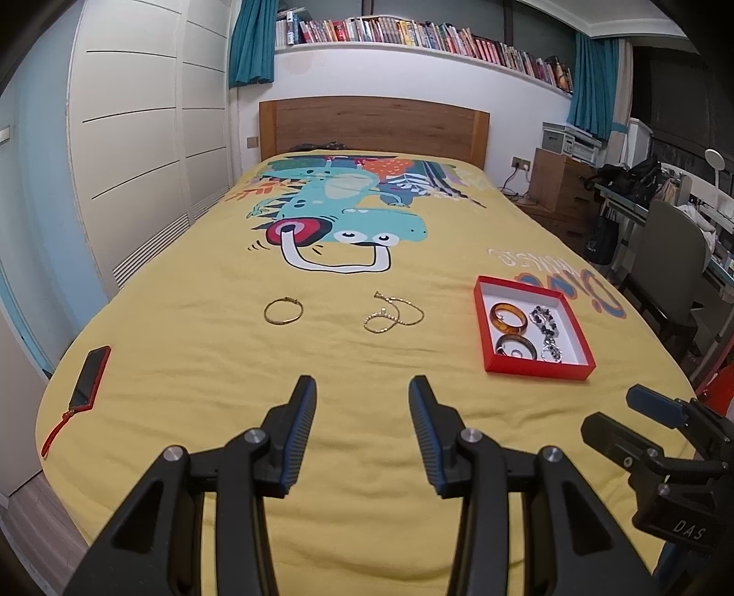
- The surface at [249, 488] — depth, in centimeters? A rough figure will do.
= 6
- Which sits further from the lens, the yellow bedspread near [367, 367] or the surface at [476, 437]?
= yellow bedspread near [367, 367]
- Depth order question: does the surface at [345, 387] come after the surface at [476, 137] going away from the camera?
= no
- I'd like the distance from the camera to the surface at [369, 387]. Use centimeters. A rough figure will do.
= 37
- need distance the shallow red cardboard box near [537, 369] to the yellow bedspread near [367, 367]
Use centimeters. A rough figure will do.
= 26
- depth from camera for the shallow red cardboard box near [537, 369]
Use centimeters. A rough figure will do.
= 36
- Need the farther of the surface at [431, 135] and the surface at [301, 538] from the camera.
= surface at [431, 135]
